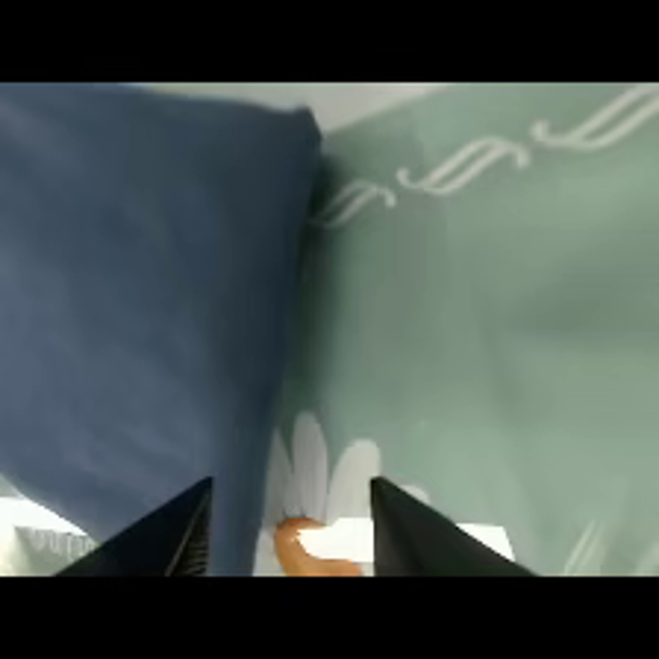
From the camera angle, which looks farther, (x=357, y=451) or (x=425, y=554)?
(x=357, y=451)

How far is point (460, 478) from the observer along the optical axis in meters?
0.198

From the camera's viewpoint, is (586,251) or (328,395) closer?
(586,251)

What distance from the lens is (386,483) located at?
0.188m

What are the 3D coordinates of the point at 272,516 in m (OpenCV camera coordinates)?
(-0.005, 0.058, 0.259)

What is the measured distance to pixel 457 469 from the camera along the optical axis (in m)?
0.197

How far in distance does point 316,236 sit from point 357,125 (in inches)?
1.35

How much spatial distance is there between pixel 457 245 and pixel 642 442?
0.065m

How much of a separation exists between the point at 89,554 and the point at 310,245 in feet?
0.351

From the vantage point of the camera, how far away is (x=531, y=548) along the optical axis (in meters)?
0.191

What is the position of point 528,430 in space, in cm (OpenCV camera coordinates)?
(6.4, 1.7, 17.8)

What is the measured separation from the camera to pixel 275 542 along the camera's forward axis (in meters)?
0.264

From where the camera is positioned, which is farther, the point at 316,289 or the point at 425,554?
the point at 316,289

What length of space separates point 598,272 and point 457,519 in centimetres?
8.7

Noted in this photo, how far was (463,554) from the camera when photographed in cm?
14.1

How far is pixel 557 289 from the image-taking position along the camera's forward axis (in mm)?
159

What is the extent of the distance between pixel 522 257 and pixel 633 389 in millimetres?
40

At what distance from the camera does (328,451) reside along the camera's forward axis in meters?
0.227

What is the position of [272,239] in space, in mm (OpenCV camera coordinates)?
(-4, -37, 199)

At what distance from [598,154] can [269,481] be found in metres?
0.158

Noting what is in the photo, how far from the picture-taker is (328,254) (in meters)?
0.197
